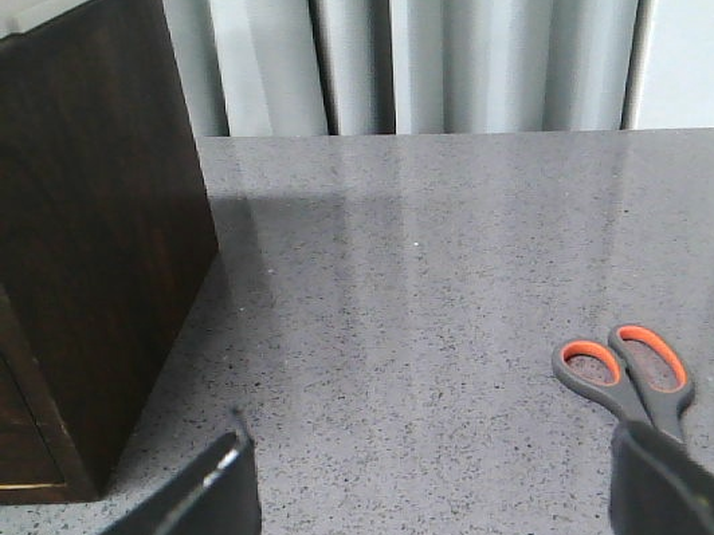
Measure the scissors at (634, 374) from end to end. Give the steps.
True size ≈ 8.2 cm
Edge pixels: (560, 344), (692, 397)
Apparent size = √((692 − 560)² + (397 − 344)²) = 142 px
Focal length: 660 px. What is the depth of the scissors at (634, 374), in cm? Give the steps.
Distance = focal length × true size / apparent size = 660 × 8.2 / 142 = 38.1 cm
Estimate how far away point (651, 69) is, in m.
0.711
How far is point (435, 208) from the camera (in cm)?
59.4
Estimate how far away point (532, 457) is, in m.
0.353
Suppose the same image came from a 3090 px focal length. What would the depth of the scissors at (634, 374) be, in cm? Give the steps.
Distance = focal length × true size / apparent size = 3090 × 8.2 / 142 = 178.4 cm
